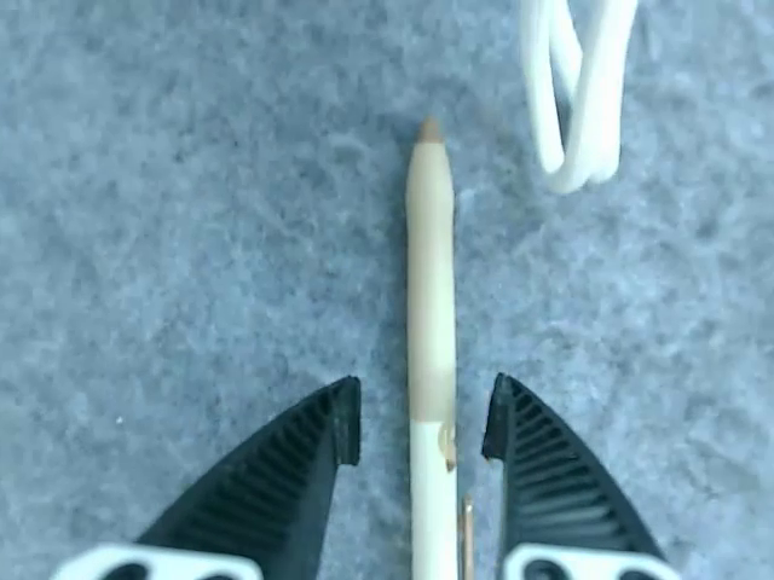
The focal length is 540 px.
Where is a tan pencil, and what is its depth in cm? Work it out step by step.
Position in the image: (429, 291)
Edge pixels: (408, 349), (455, 348)
Size in the image = √((455 − 408)² + (349 − 348)²) = 47 px
Actual size ≈ 1.1 cm
Distance = focal length × actual size / size in the image = 540 × 1.1 / 47 = 12.6 cm
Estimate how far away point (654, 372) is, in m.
0.131
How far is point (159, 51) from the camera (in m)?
0.133
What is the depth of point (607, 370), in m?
0.131
